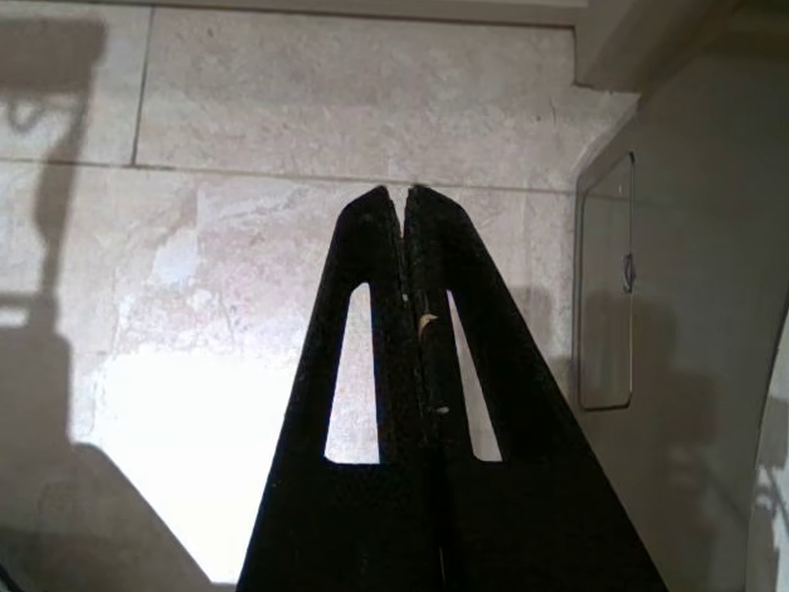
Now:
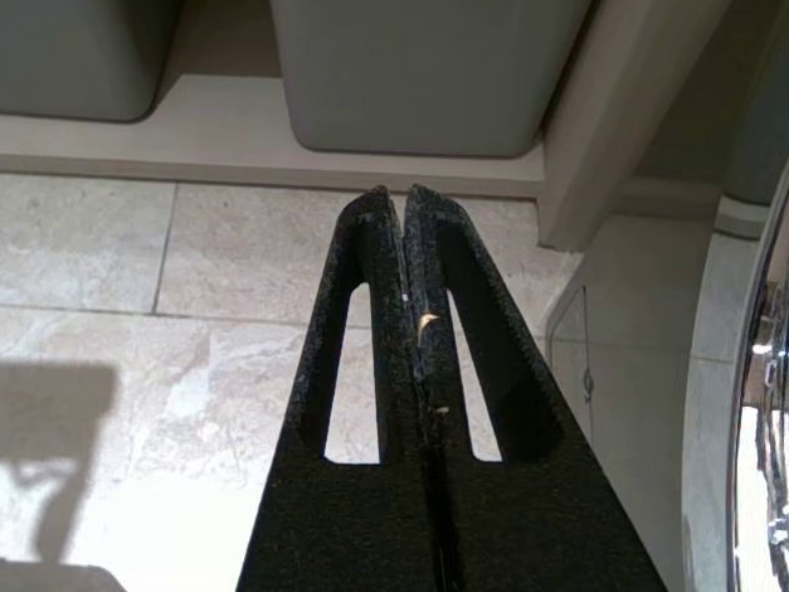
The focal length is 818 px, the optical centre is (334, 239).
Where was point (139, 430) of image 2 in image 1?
[123, 298]
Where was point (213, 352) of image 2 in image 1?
[201, 209]
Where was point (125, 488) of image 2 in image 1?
[111, 361]
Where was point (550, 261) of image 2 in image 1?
[586, 102]
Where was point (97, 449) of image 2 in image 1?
[79, 319]
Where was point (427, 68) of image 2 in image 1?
out of view
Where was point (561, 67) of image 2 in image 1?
out of view
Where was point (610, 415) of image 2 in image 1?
[658, 319]
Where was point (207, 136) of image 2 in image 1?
out of view
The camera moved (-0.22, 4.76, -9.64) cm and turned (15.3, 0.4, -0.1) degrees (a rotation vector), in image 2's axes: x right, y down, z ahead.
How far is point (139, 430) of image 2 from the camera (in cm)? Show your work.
Same point in image 1: (123, 298)
Lens distortion: small
With the camera's turn undone = (123, 298) rotated by (-15.3, -0.4, 0.1) degrees = (104, 527)
Shift in y = 527 − 430 = 97 px
Pixels from centre = 527 − 239 = 288 px
Depth = (focal length × move down − pixels from centre × move ahead) / shift = (818 × 4.76 − 288 × (-9.64)) / 97 = (3893.68 − (-2776.32)) / 97 = 6670 / 97 = 68.8 cm
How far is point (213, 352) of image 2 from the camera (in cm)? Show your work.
Same point in image 1: (201, 209)
Lens distortion: small
With the camera's turn undone = (201, 209) rotated by (-15.3, -0.4, 0.1) degrees = (191, 431)
Shift in y = 431 − 352 = 79 px
Pixels from centre = 431 − 239 = 192 px
Depth = (focal length × move down − pixels from centre × move ahead) / shift = (818 × 4.76 − 192 × (-9.64)) / 79 = (3893.68 − (-1850.88)) / 79 = 5744.56 / 79 = 72.7 cm
